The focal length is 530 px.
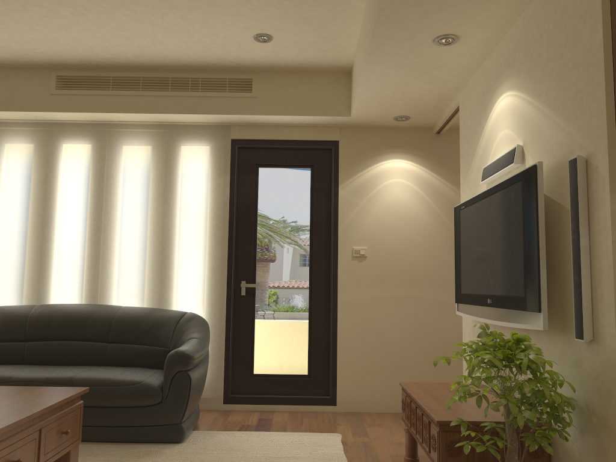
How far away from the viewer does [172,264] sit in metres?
4.85

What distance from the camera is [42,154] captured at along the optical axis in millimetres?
4957

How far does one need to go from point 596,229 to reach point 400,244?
9.15ft

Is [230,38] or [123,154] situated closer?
[230,38]

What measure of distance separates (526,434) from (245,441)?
2.20 metres

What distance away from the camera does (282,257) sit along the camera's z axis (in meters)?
4.94

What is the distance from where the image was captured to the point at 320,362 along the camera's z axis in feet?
15.8

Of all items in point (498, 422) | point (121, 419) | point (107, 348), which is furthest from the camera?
point (107, 348)

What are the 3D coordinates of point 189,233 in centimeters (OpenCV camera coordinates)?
(-108, 2, 488)

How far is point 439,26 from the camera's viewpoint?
3056mm

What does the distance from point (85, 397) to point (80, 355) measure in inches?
27.4

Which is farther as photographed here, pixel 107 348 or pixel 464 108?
pixel 107 348

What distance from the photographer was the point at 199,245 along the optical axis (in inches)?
192

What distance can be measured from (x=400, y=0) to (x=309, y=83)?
2.01 m

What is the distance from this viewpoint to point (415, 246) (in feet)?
16.0

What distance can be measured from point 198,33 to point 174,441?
2979 millimetres

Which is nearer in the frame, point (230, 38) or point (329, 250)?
point (230, 38)

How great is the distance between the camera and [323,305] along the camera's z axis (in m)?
4.86

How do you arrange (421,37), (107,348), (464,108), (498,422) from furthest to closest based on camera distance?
(107,348) > (464,108) > (421,37) > (498,422)

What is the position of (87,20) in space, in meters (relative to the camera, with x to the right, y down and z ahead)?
(-1.60, -1.53, 3.87)

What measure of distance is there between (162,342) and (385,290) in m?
1.99

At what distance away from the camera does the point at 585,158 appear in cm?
221

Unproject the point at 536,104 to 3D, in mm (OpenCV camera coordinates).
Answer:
(1159, -638, 2701)
